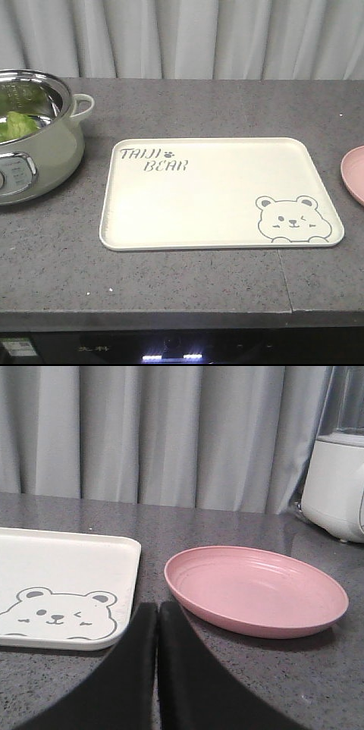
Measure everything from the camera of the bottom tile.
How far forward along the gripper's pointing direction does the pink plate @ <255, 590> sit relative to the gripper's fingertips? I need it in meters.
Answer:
About 0.289 meters.
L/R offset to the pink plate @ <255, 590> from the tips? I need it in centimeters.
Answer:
Right: 11.7 centimeters.
